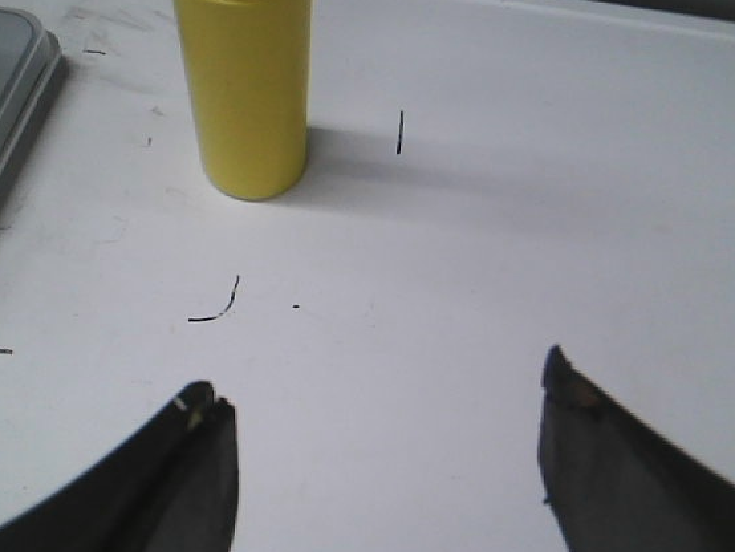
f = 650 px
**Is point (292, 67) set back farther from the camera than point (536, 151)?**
Nope

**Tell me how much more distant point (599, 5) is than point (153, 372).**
181 millimeters

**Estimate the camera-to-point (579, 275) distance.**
389 millimeters

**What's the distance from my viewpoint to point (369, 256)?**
380 millimeters

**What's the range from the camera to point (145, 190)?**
384 millimeters

